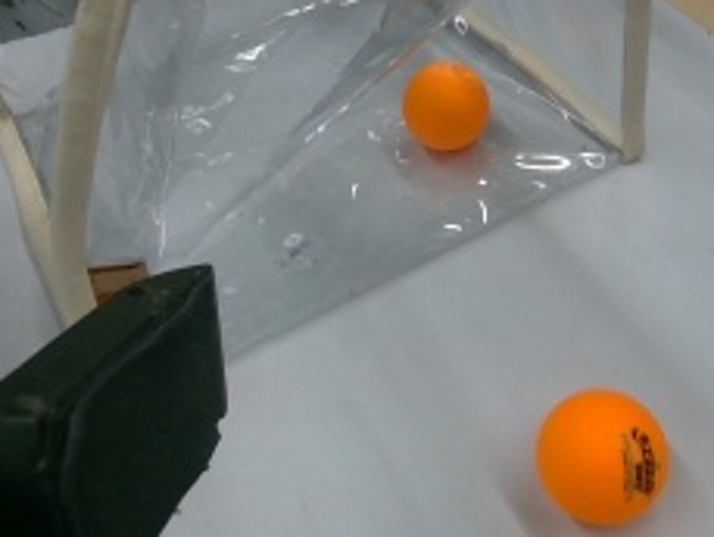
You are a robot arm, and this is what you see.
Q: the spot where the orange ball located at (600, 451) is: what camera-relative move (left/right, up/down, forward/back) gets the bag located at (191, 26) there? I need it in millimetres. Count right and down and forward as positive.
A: 198, 190, -204
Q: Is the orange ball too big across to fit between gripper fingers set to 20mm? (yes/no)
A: yes
